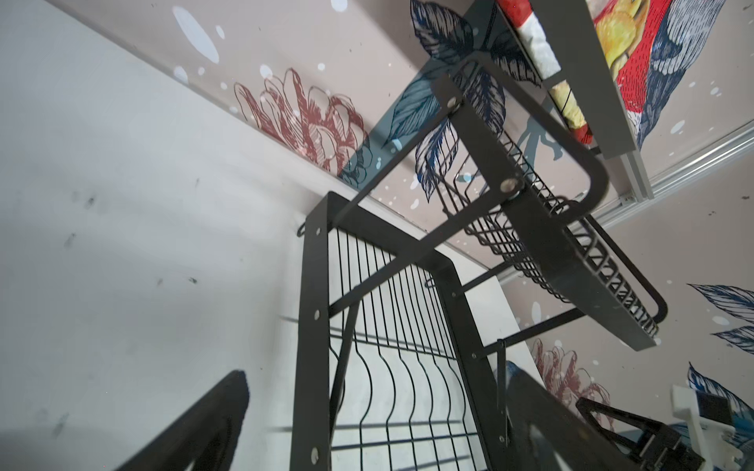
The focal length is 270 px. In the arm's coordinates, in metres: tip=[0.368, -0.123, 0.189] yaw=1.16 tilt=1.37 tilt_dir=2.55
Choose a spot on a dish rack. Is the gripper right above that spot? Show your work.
Dish rack: pixel (407, 403)
Going straight down, the gripper lands at: (201, 464)
Offset right in the image ≈ 0.210 m
Offset up in the image ≈ 0.074 m
Image right, in the arm's axes = (cos(yaw), sin(yaw)) = (cos(1.16), sin(1.16)) = (0.399, 0.917)
Image up, in the arm's axes = (-sin(yaw), cos(yaw)) = (-0.917, 0.399)
Move = offset right * image right + offset up * image up = 0.210 * (0.399, 0.917) + 0.074 * (-0.917, 0.399) = (0.016, 0.222) m
Target = tip + move = (0.368, -0.123) + (0.016, 0.222) = (0.384, 0.099) m
Length of the move = sqrt(0.016^2 + 0.222^2) = 0.223 m
Lined up (within 0.02 m)? 0.223 >= 0.02, so no
